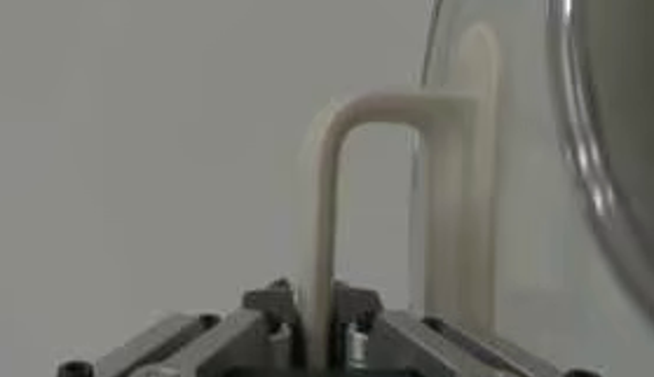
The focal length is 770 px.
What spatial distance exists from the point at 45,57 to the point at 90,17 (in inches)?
1.55

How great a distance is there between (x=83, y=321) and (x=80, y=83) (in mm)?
161

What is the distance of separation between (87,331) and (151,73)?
7.03 inches

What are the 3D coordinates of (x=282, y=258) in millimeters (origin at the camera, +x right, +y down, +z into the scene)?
(-31, 46, 527)

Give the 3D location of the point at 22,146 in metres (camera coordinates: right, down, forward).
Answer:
(-0.204, -0.028, 0.502)

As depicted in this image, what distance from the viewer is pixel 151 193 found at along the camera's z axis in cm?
51.7

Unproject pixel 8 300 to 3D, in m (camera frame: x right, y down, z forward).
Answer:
(-0.215, 0.075, 0.516)

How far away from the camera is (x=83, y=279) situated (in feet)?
1.70

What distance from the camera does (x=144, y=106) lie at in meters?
0.51

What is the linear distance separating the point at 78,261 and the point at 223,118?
5.40 inches

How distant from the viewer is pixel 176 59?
0.51m

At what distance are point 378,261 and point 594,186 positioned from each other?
0.25m

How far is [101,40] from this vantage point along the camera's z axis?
501 millimetres

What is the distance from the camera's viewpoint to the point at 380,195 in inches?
20.73

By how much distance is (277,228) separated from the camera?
0.52 meters

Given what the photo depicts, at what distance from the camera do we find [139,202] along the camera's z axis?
51.7 centimetres

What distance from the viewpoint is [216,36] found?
0.51 meters

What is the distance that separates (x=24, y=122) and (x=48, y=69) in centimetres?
3.9
